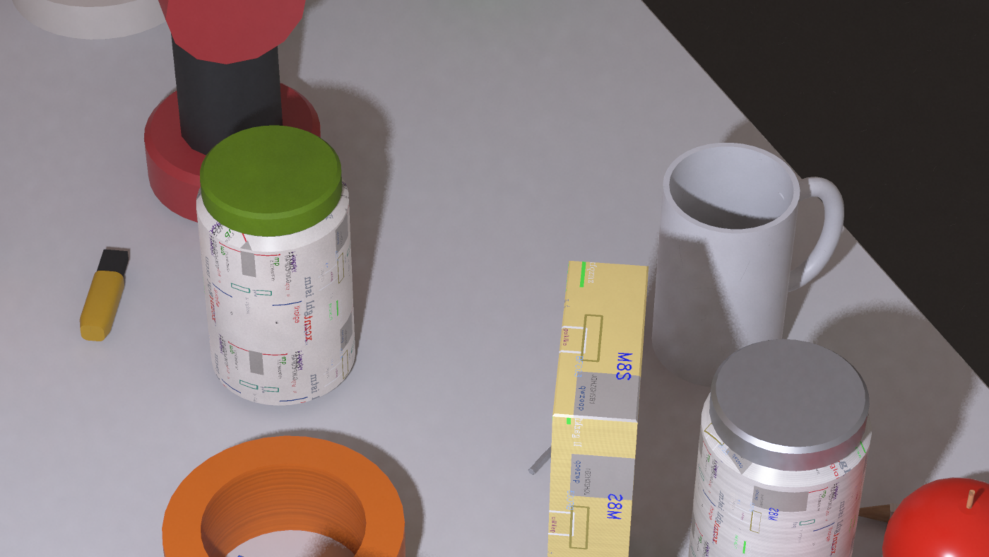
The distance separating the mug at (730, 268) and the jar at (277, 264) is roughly 0.22 m.
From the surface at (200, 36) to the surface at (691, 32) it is 1.79 m.
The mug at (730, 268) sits 1.23 m from the camera.
